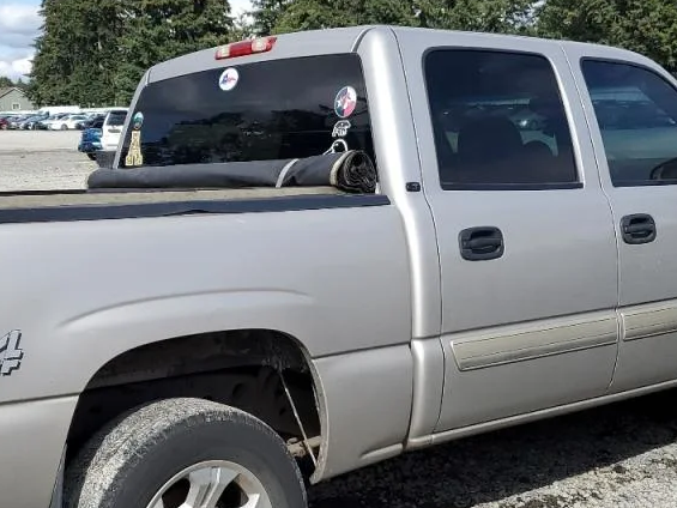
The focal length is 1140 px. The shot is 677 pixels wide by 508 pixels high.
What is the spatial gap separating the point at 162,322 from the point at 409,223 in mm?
1033

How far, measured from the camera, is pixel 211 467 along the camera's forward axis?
10.7ft

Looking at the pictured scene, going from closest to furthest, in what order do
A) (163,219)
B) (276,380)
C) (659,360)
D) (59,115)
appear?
(163,219)
(276,380)
(659,360)
(59,115)

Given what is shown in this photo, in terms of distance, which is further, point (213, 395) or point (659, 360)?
point (659, 360)

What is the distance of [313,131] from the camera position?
4225 millimetres

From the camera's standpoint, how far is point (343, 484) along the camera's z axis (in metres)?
5.03

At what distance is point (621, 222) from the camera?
457 centimetres

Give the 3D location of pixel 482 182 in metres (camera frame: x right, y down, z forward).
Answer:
(0.51, -0.25, 4.15)

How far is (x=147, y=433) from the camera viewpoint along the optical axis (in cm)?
311

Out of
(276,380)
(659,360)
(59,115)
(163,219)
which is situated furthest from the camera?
(59,115)

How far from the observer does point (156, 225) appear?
3.21 m

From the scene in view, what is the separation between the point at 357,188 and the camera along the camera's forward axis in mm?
3938

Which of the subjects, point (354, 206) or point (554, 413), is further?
point (554, 413)

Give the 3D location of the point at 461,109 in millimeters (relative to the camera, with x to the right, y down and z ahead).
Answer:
(447, -522, 4230)

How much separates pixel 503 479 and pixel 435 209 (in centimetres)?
172

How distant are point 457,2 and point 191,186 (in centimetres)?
5740

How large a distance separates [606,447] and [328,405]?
97.3 inches

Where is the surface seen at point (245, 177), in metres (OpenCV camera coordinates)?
(-0.36, -0.29, 4.37)

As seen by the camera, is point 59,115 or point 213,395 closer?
point 213,395

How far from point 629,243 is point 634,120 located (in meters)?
0.63

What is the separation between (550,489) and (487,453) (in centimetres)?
55

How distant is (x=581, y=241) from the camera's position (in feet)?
14.4

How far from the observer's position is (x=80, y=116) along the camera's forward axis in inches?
2991
